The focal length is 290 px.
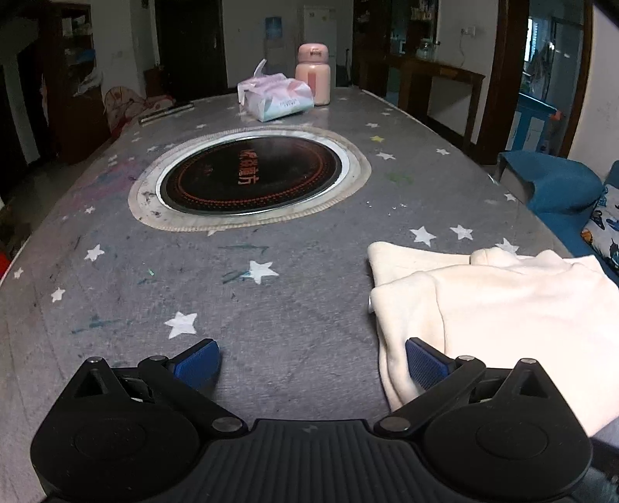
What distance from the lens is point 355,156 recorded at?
1.186ft

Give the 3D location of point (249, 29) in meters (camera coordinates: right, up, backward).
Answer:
(-0.929, 3.644, -3.103)

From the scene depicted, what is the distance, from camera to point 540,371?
0.236 ft

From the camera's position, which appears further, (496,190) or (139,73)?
(139,73)

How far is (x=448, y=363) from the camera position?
0.100 meters

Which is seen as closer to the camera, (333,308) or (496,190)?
(333,308)

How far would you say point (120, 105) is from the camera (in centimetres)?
264.0

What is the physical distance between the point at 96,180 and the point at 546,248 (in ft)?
2.093

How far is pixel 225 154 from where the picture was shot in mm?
380

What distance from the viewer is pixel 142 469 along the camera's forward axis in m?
0.039

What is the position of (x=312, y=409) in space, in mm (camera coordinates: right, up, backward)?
(0, -72, -138)

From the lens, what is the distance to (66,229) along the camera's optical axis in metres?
0.264

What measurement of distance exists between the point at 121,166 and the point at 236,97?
44.6 centimetres

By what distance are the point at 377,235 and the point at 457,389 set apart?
0.588 feet

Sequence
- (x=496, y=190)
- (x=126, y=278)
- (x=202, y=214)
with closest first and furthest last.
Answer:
(x=126, y=278)
(x=202, y=214)
(x=496, y=190)

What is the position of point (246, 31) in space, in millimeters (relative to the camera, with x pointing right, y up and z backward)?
(-981, 3623, -3103)

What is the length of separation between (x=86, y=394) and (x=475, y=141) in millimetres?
2631

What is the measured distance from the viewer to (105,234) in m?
0.250

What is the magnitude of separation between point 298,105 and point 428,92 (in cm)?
266.2

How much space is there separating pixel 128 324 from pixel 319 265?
14.9 centimetres

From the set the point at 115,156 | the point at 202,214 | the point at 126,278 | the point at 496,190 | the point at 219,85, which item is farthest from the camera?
the point at 219,85

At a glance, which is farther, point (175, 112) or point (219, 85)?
point (219, 85)

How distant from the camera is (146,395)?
83 mm
